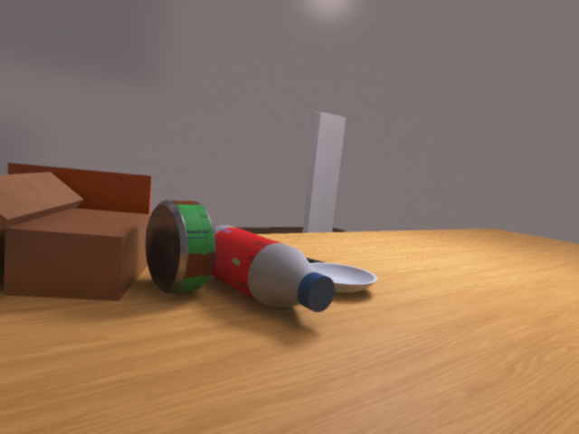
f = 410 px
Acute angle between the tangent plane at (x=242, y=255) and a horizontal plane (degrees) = 60
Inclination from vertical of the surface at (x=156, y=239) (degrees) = 0
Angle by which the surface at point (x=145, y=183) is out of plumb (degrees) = 0
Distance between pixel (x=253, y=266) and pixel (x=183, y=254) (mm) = 60
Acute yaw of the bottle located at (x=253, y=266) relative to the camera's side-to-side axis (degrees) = 51
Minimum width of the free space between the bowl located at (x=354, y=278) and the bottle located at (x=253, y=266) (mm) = 30
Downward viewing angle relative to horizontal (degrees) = 7
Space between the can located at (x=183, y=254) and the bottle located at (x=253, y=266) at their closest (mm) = 16
